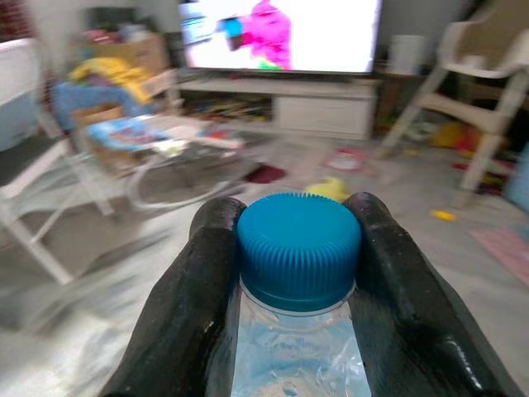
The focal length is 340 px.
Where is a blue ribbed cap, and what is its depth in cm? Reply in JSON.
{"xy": [298, 239], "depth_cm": 7.3}
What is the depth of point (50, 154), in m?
1.156
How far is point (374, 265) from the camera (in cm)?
6.8
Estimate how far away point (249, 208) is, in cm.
8.4
